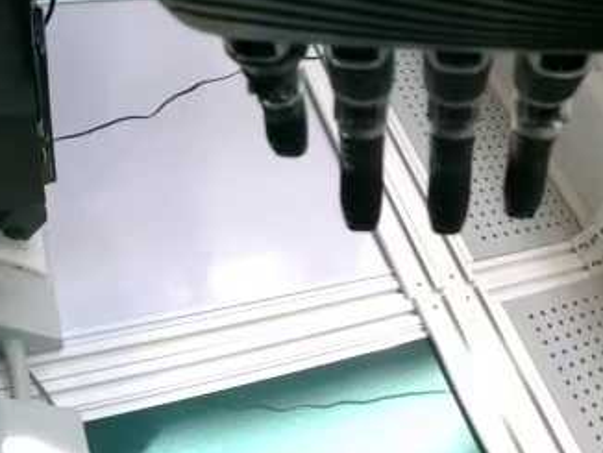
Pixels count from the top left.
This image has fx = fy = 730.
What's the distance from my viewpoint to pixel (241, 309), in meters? ~0.900 m
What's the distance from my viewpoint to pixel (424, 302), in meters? ~0.966 m
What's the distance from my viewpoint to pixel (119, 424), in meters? ~0.774 m
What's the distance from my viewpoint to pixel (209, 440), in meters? ~0.789 m
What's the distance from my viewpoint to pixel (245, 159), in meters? ~1.069 m
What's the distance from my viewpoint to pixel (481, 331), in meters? ~0.949 m
